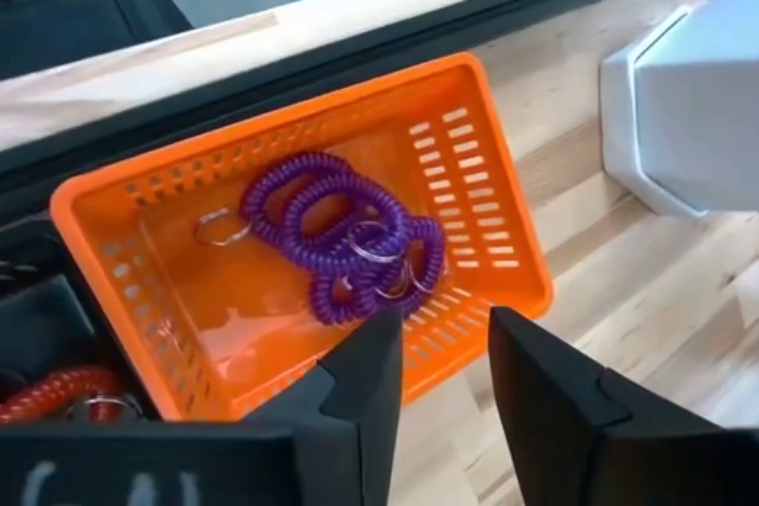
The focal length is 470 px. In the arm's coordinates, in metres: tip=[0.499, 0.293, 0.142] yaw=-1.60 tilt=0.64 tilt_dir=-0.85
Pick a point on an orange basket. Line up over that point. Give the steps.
Orange basket: pixel (117, 215)
Going straight down, the gripper lands at: (319, 308)
Gap right in the picture ≈ -0.074 m
Gap up in the picture ≈ 0.034 m
Picture right, in the arm's axes = (cos(yaw), sin(yaw)) = (cos(-1.60), sin(-1.60)) = (-0.029, -1.000)
Picture up, in the arm's axes = (-sin(yaw), cos(yaw)) = (1.000, -0.029)
Move = gap right × picture right + gap up × picture up = -0.074 × (-0.029, -1.000) + 0.034 × (1.000, -0.029) = (0.036, 0.073) m
Target = tip + move = (0.499, 0.293) + (0.036, 0.073) = (0.535, 0.366) m
Length of the move = √(0.036² + 0.073²) = 0.081 m
Lined up before moving (within 0.02 m)? 0.081 ≥ 0.02, so no
